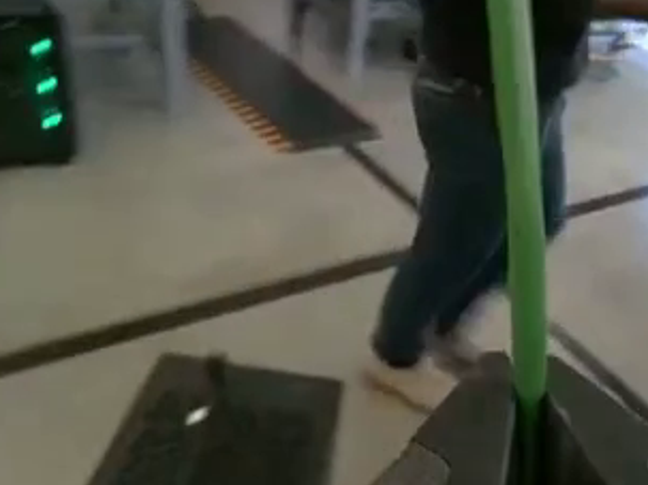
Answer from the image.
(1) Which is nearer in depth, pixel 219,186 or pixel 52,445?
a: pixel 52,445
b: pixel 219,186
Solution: a
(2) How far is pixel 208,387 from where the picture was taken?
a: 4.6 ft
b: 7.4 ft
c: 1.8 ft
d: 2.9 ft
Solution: d
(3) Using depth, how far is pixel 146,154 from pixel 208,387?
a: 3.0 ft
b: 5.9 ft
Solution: b
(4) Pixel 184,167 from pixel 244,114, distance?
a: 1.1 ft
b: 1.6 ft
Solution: b
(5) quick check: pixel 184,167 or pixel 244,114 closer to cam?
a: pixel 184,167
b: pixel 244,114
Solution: a
